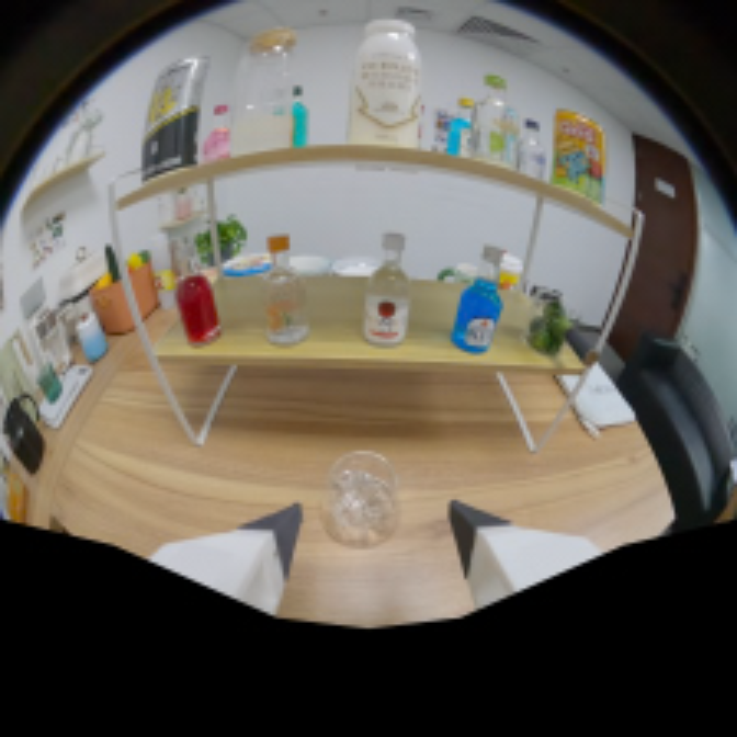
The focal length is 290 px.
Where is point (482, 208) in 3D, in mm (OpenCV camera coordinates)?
(822, -1174, 1728)

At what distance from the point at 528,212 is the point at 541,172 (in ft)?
6.71

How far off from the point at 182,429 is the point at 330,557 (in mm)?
284

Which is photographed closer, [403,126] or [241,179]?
[403,126]

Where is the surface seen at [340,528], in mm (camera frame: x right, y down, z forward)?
(-26, 148, 240)

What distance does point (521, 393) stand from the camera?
459mm

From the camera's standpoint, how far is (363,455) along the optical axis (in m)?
0.27

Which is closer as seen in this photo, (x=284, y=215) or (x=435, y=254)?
(x=284, y=215)

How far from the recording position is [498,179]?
148mm

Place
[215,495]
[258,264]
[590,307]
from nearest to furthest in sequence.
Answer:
[215,495], [258,264], [590,307]

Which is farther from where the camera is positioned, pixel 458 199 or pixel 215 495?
pixel 458 199

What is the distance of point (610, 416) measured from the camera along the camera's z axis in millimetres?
387

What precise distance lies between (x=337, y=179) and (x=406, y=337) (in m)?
1.85

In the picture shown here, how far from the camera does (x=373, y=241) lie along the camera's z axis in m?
1.92

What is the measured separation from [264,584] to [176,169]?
27.4 cm

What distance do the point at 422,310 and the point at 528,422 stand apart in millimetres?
259

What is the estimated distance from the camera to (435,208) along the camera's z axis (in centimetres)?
175.2

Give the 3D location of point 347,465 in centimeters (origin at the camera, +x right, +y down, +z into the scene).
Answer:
(-2.1, 9.3, 27.0)

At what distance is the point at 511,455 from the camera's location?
1.171 feet

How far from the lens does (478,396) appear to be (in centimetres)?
44.8

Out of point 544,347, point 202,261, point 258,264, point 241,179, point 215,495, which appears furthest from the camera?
point 241,179

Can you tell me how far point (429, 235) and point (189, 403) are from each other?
1953 millimetres

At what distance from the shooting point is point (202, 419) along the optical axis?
0.38 meters
